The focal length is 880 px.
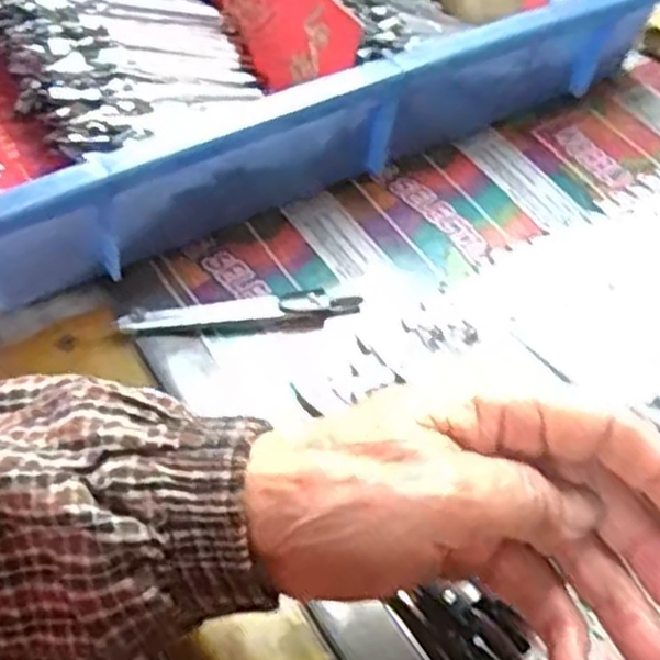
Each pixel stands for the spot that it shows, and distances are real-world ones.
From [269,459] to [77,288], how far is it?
0.182 metres

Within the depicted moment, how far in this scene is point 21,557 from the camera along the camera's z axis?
0.258 m

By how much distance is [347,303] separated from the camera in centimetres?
41.8

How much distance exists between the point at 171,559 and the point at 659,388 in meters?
0.212

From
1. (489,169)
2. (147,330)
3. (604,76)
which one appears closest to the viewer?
(147,330)

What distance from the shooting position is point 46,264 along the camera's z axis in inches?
14.43

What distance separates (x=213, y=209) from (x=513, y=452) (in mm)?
213

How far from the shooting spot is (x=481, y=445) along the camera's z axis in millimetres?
256

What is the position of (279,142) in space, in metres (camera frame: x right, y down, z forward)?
(-0.023, -0.086, 0.399)

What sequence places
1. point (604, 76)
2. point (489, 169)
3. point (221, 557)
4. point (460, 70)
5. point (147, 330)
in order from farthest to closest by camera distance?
point (604, 76) → point (489, 169) → point (460, 70) → point (147, 330) → point (221, 557)

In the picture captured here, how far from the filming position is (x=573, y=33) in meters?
0.460

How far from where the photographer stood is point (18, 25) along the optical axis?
448 millimetres

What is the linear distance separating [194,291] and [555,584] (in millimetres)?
216

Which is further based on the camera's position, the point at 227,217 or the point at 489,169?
the point at 489,169

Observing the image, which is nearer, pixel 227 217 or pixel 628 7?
pixel 227 217

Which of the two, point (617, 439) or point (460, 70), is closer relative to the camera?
point (617, 439)

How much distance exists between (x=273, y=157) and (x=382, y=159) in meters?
0.076

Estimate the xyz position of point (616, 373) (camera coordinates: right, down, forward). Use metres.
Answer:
(0.118, 0.018, 0.367)

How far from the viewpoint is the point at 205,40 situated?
1.534 feet

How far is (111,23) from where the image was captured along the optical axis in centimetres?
42.9

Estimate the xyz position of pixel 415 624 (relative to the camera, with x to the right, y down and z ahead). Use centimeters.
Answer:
(3.1, 10.7, 32.6)

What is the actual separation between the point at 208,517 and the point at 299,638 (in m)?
0.098

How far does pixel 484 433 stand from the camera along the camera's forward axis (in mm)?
257
